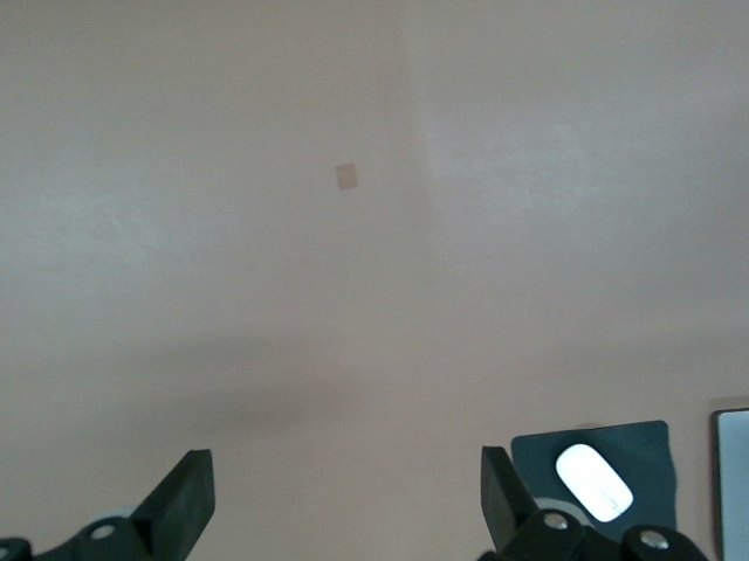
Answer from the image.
Question: The mouse — how wide is it in reality?
Answer: 58 millimeters

Question: At what distance from the camera does the mouse appear?
Answer: 569 millimeters

Question: How long is the mouse, measured along its longest visible side?
Answer: 106 millimeters

